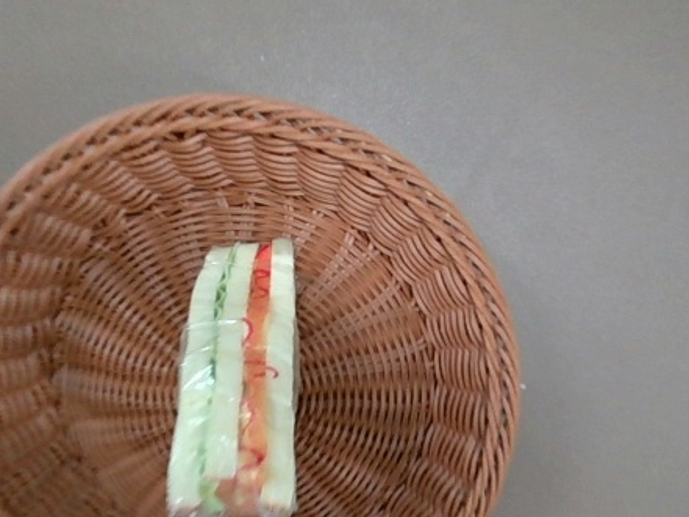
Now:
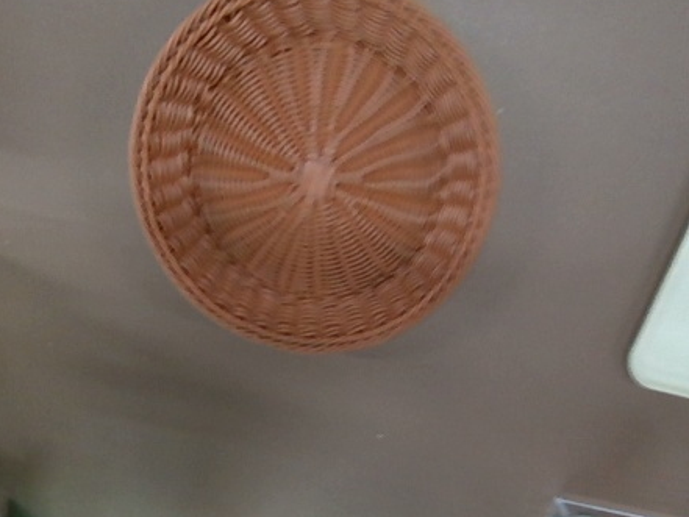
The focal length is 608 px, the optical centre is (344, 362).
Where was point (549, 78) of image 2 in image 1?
[599, 368]
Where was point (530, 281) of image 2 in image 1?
out of view
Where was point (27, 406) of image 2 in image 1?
out of view
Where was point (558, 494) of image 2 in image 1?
out of view
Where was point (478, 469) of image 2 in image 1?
out of view
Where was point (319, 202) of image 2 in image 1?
hidden
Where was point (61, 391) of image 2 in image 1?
out of view
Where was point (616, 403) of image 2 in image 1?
out of view
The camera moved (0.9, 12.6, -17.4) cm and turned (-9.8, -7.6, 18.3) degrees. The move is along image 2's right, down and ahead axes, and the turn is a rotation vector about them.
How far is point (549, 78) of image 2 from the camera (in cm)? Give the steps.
Match in image 1: (599, 368)
Lens distortion: small
Without the rotation = (599, 368) rotated by (9.8, 7.6, -18.3) degrees = (677, 159)
Disparity in x = 677 − 549 = 128 px
Pixels from centre = 677 − 344 = 333 px
Depth = (focal length × move right − pixels from centre × move ahead) / disparity = (608 × 0.9 − 333 × (-17.4)) / 128 = (547.2 − (-5794.2)) / 128 = 6341.4 / 128 = 49.5 cm
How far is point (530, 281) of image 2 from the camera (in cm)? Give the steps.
Match in image 1: out of view, so can't triangulate
Estimated depth ≈ 56.2 cm
